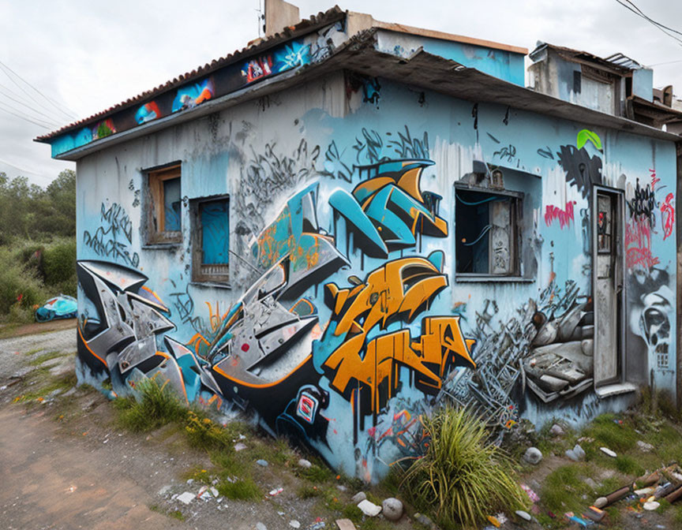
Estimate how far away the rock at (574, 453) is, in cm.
487.1
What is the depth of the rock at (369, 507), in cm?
353.5
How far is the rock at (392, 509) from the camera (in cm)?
351.4
